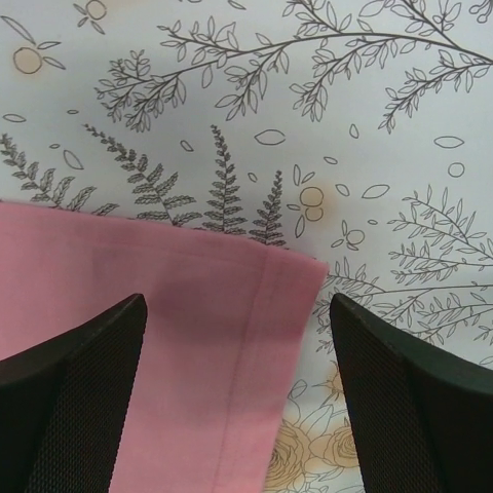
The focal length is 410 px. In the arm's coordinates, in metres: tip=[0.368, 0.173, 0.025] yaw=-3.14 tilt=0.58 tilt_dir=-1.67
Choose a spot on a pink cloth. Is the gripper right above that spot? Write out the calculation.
Pink cloth: pixel (8, 276)
Where the gripper would land: (235, 290)
Gap right in the picture ≈ -0.085 m
Gap up in the picture ≈ 0.008 m
Picture right, in the arm's axes = (cos(yaw), sin(yaw)) = (cos(-3.14), sin(-3.14)) = (-1.000, -0.002)
Picture up, in the arm's axes = (-sin(yaw), cos(yaw)) = (0.002, -1.000)
Move = gap right × picture right + gap up × picture up = -0.085 × (-1.000, -0.002) + 0.008 × (0.002, -1.000) = (0.085, -0.008) m
Target = tip + move = (0.368, 0.173) + (0.085, -0.008) = (0.453, 0.165) m
Length of the move = √(0.085² + (-0.008)²) = 0.085 m
Lined up (within 0.02 m)? 0.085 ≥ 0.02, so no
